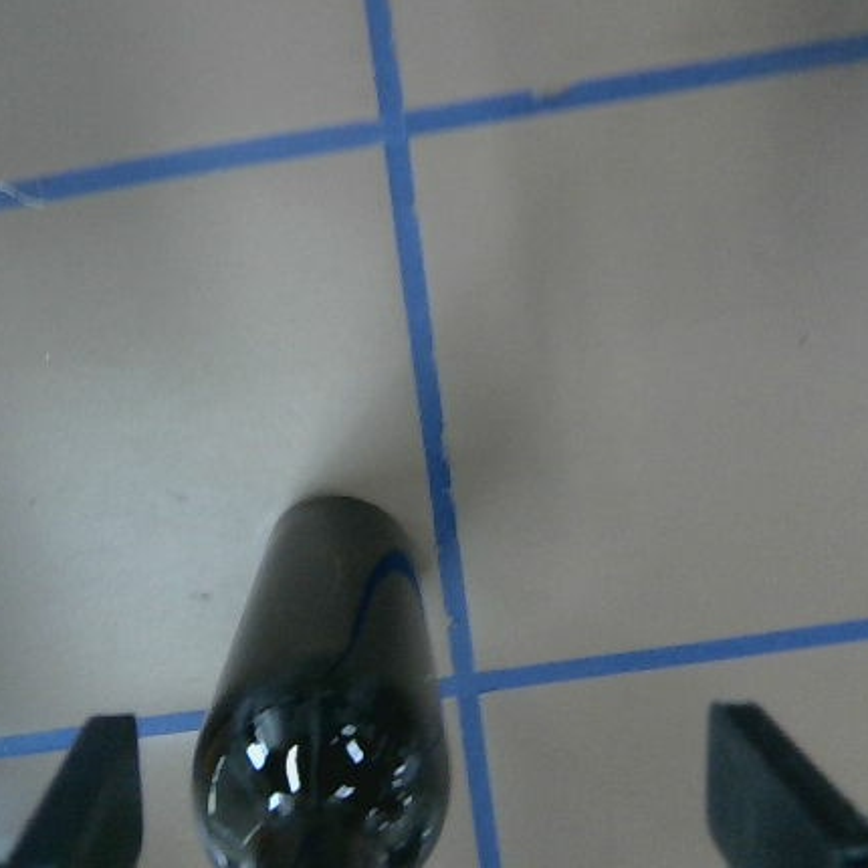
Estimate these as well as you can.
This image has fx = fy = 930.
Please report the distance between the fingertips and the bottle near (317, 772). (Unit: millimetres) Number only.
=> 93
